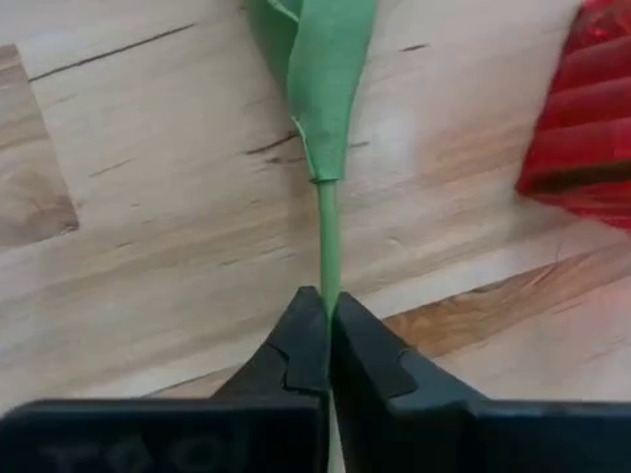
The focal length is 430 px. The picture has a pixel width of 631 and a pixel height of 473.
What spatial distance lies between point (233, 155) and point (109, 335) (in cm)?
4.8

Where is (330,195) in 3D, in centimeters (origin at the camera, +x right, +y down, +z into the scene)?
(0.3, -0.8, 8.8)

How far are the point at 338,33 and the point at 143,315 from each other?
0.071 m

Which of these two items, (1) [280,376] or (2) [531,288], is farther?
(2) [531,288]

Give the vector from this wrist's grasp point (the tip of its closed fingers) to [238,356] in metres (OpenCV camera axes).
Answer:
(-0.021, 0.007, -0.016)

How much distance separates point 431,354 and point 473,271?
0.021 meters

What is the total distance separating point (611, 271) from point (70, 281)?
0.122 metres

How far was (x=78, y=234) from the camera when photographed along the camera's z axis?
0.086m

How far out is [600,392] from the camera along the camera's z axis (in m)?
0.106

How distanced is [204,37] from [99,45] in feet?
0.069

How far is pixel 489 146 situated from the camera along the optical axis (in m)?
0.095

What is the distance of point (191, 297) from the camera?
0.091 metres

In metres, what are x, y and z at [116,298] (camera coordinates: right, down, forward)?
(-0.043, 0.014, 0.089)

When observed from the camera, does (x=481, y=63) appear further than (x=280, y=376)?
Yes

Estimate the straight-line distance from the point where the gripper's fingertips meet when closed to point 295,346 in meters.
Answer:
0.037

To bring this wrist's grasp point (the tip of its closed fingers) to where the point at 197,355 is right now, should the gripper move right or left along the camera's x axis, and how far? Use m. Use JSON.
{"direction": "left", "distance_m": 0.030}

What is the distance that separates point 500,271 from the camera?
0.324 feet

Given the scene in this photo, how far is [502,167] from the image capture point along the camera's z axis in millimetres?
96

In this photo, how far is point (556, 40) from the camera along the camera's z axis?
0.093 m

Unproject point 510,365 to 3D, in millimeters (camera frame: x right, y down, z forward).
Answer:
(46, 31, 102)

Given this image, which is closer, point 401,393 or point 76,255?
point 401,393

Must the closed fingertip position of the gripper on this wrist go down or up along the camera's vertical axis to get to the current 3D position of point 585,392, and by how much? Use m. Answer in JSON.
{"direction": "down", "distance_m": 0.018}

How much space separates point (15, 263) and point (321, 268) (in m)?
0.065

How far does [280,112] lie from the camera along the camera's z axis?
88mm

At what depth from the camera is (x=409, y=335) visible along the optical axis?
0.323 ft
